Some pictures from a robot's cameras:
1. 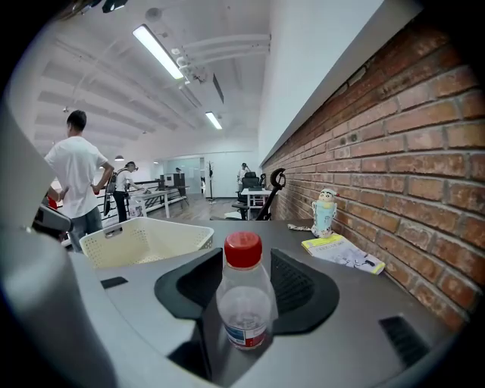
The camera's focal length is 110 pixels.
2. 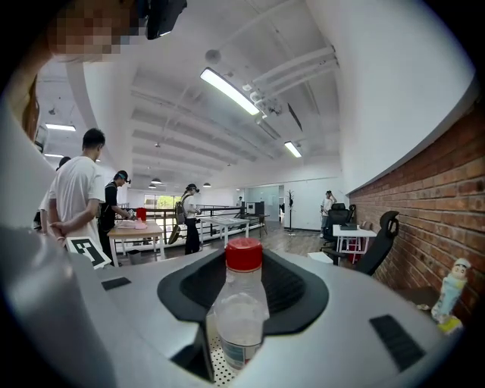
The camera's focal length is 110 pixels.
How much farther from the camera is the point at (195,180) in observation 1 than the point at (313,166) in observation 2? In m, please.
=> 0.95 meters.
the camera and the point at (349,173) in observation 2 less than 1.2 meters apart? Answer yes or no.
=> No.
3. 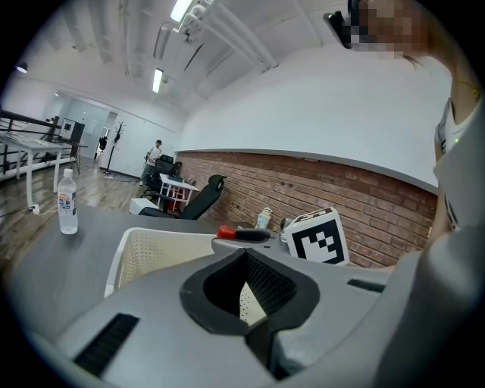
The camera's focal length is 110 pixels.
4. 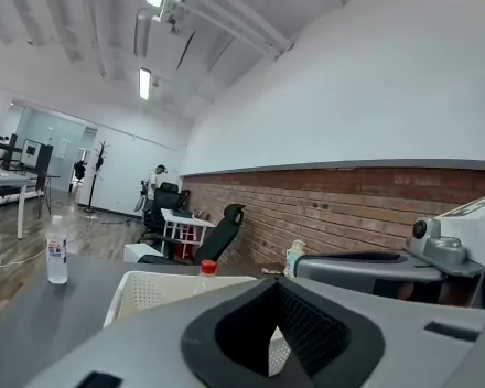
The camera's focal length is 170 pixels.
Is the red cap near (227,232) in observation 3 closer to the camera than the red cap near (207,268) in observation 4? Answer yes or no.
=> Yes.
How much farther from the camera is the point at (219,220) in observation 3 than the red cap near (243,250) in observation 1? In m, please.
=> 1.28 meters.
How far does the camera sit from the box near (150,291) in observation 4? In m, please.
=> 0.38 meters.
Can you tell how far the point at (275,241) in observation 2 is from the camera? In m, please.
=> 3.43 meters.
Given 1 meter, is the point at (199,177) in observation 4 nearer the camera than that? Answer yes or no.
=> No.
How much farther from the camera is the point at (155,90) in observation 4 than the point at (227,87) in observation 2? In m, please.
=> 2.41 meters.
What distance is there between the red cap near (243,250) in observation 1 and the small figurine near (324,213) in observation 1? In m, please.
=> 0.49 meters.
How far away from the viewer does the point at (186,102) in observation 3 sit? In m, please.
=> 3.21 meters.
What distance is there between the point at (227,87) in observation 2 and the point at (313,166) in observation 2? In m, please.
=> 4.38 meters.
